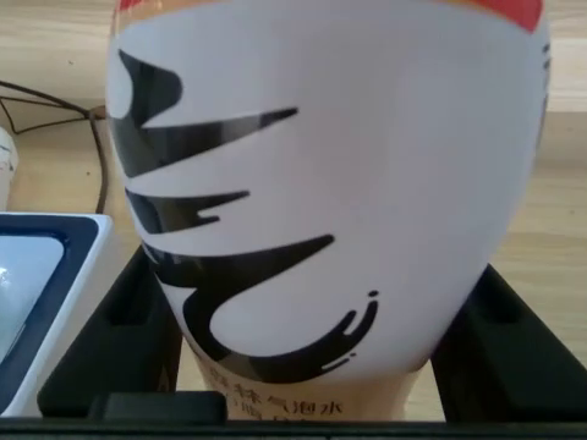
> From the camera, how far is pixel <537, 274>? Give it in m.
0.265 metres
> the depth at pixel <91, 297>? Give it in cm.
14.7 centimetres
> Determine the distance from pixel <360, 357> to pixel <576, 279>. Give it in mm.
252 millimetres
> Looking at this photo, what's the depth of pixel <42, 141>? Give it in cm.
40.8 centimetres
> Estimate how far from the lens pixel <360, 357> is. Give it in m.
0.074 metres
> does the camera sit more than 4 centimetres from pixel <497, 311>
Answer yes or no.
yes
